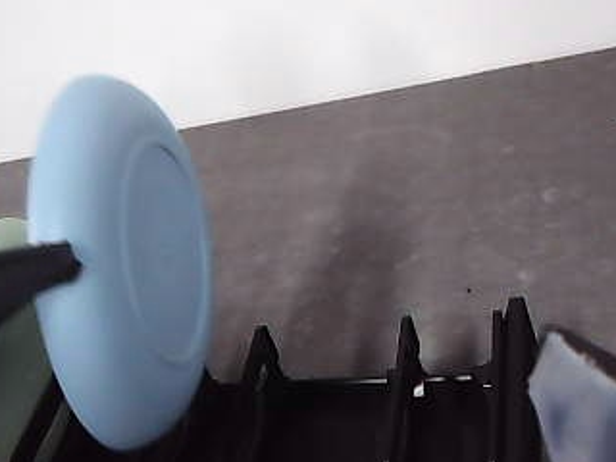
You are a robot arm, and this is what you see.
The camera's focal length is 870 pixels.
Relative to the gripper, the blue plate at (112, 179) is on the left.
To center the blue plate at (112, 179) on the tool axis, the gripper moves 0.059 m left and 0.080 m down.
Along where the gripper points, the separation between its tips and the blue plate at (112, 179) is 0.274 m.
